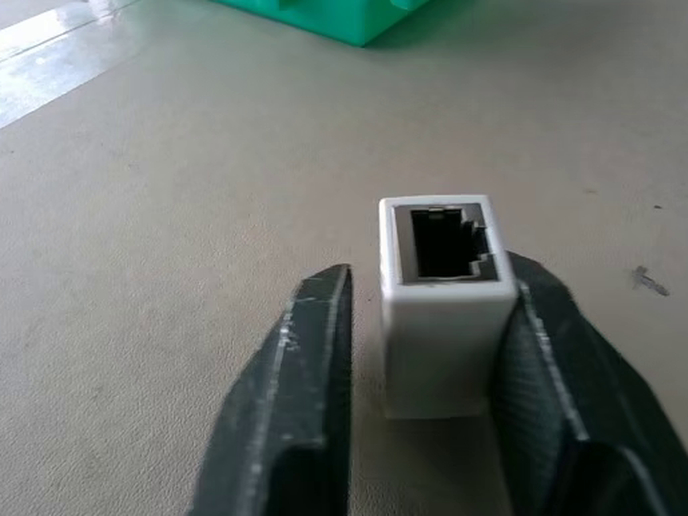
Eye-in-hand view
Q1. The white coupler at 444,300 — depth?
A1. Its depth is about 7.7 cm.

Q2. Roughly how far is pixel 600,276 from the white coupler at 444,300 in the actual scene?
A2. It comes to 5.2 cm.

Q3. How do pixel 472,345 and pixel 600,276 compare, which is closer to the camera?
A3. Pixel 472,345.

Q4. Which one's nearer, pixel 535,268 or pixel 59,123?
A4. The closer one is pixel 535,268.

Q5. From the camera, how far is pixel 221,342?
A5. Estimated at 10.3 cm.

